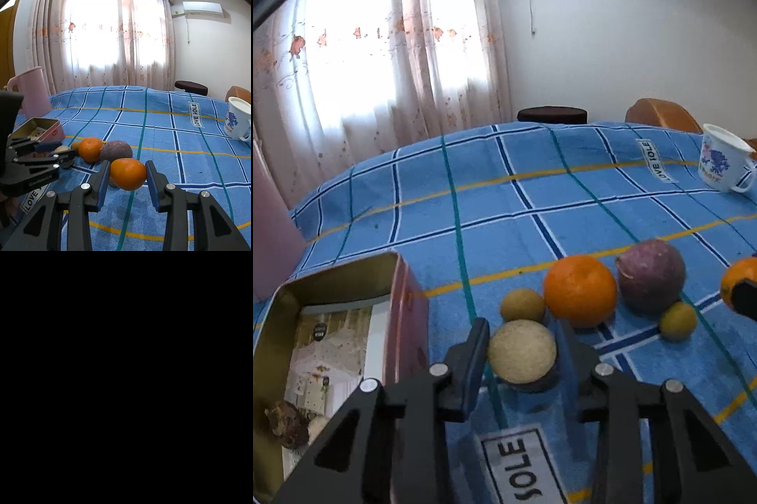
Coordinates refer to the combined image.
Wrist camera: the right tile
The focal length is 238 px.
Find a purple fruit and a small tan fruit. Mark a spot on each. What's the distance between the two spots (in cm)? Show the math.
Purple fruit: pixel (651, 275), depth ~ 12.7 cm
Small tan fruit: pixel (523, 305), depth ~ 13.9 cm
Gap in the image plane ~ 7.9 cm
Depth gap = 13.9 - 12.7 = 1.2 cm
Straight-line distance = sqrt(gap in the image plane**2 + depth gap**2) = sqrt(7.9**2 + 1.2**2) = 8.0 cm
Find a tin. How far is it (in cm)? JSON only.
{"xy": [335, 279], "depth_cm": 15.0}
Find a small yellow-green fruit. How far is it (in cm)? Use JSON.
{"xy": [678, 321], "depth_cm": 12.3}
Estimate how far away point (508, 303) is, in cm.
14.4
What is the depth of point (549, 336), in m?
0.114
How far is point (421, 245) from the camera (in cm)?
22.1
